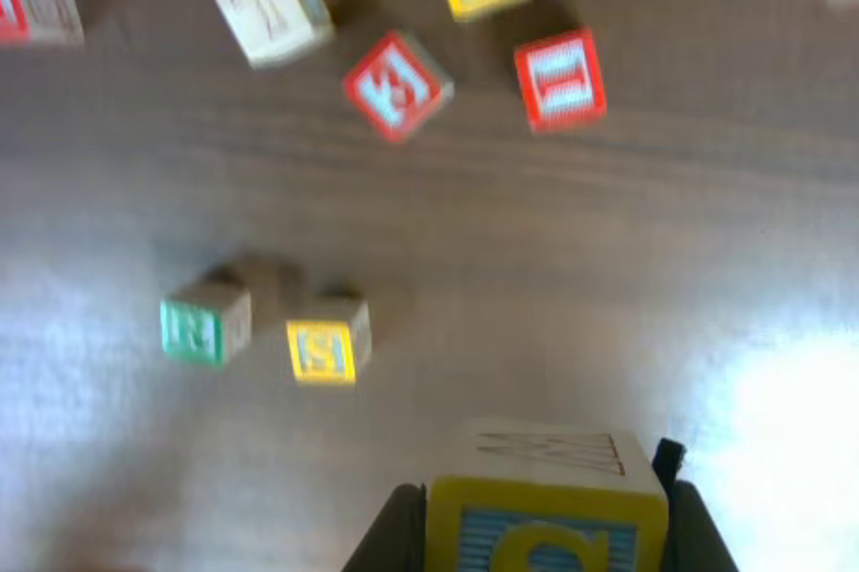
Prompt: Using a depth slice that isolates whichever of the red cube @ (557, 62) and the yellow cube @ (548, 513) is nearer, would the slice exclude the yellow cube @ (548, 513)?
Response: no

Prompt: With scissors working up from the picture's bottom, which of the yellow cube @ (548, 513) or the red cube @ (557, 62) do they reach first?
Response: the yellow cube

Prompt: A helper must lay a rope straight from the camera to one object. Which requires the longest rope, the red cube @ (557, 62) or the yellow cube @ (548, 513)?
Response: the red cube

